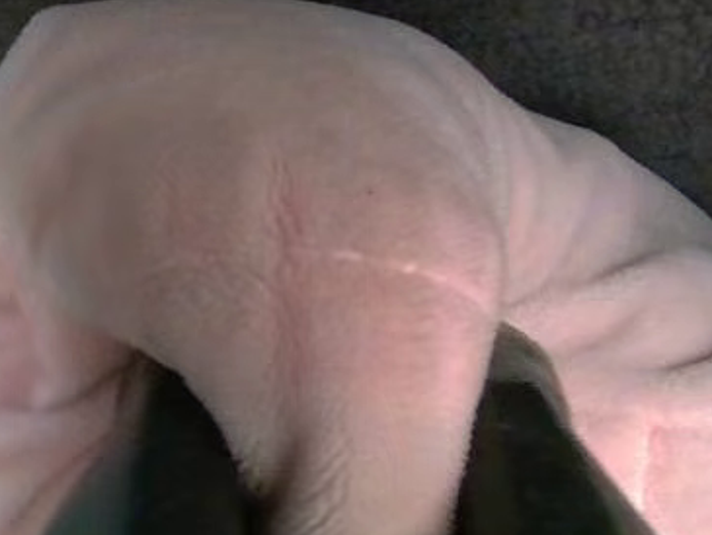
Measured from the camera, point (535, 422) is 2.5 inches away.
Along the camera's viewing axis, point (709, 4) is 5.0 inches out.
The scene depth at point (180, 401) is 2.4 inches.
From the camera's viewpoint, the closer of point (90, 315) and point (10, 411) is point (90, 315).
